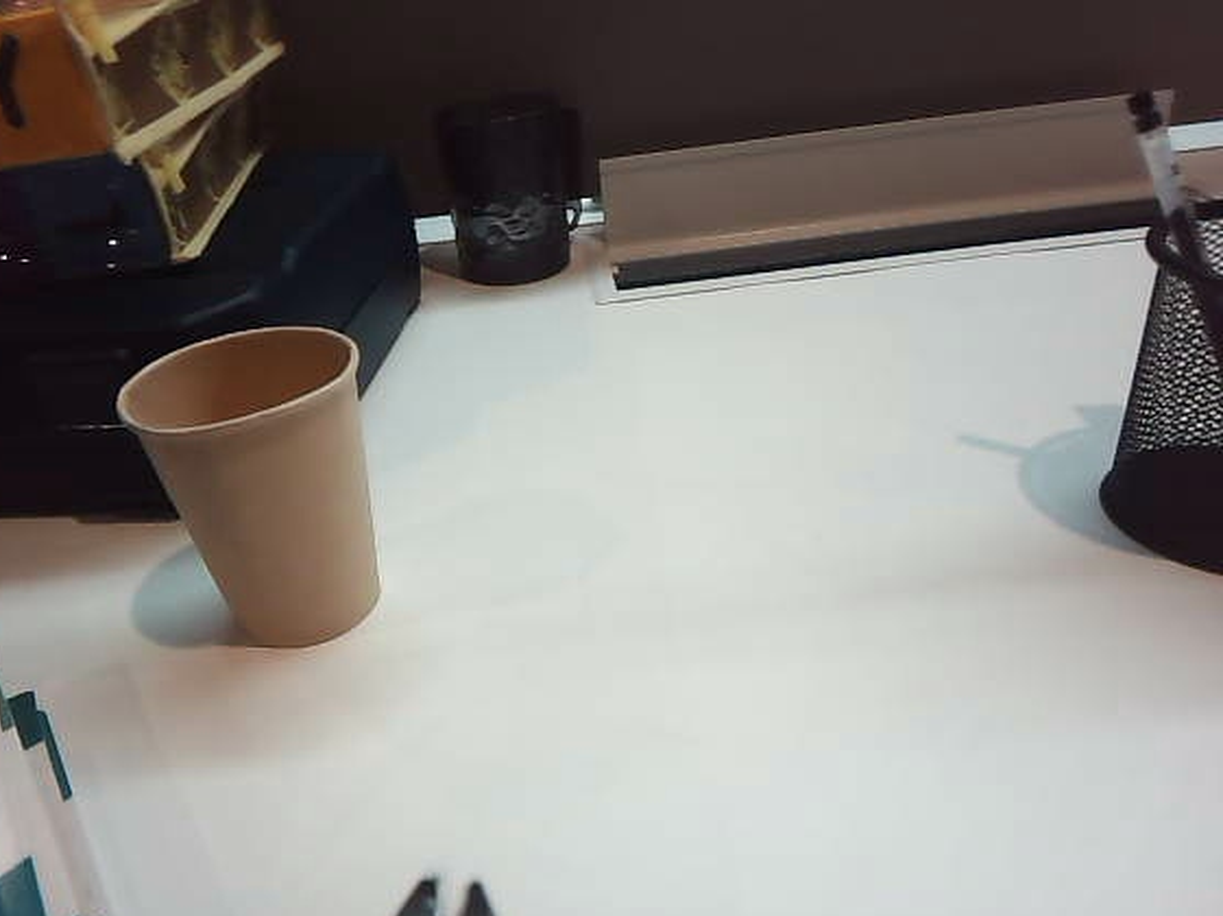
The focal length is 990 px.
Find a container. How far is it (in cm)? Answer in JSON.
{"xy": [1173, 393], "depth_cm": 32.0}
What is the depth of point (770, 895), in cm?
24.5
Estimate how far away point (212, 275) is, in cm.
41.8
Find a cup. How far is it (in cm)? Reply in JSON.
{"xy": [258, 480], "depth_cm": 30.4}
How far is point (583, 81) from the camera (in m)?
0.643
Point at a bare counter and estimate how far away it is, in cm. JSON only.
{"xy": [700, 657], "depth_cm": 32.0}
